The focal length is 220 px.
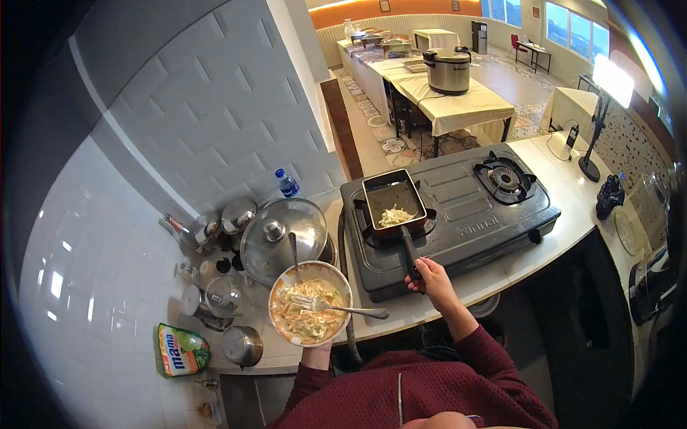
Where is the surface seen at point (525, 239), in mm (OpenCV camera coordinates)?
(561, 61, 523)

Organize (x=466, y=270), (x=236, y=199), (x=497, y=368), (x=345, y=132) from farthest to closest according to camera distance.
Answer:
(x=345, y=132), (x=236, y=199), (x=466, y=270), (x=497, y=368)

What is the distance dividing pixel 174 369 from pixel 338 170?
0.964 metres

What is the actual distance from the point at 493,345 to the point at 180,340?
930 mm

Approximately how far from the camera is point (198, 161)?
643 mm

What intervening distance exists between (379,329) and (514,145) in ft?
3.118

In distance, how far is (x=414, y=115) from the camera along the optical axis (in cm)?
225.1

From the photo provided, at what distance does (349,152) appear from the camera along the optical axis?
1.732 m

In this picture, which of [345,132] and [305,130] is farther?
[345,132]

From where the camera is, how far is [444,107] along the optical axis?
4.553ft

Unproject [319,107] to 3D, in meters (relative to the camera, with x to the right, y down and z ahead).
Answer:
(-0.133, -0.553, 0.975)

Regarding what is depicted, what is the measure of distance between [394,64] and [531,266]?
2.520m

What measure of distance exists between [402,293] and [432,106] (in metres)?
1.483

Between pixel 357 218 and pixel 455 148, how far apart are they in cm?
201.6

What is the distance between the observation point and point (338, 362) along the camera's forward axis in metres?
0.582

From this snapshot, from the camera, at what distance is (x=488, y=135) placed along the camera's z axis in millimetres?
1882

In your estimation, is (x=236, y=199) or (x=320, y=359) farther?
(x=236, y=199)

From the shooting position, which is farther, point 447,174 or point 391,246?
point 447,174

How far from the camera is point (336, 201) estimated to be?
84.9cm

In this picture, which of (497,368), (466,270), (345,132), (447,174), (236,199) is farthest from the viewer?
(345,132)

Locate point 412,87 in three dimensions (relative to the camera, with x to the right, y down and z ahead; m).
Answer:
(0.609, -1.227, 1.701)

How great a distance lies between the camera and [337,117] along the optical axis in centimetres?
147.5

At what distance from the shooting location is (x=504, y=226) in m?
0.509
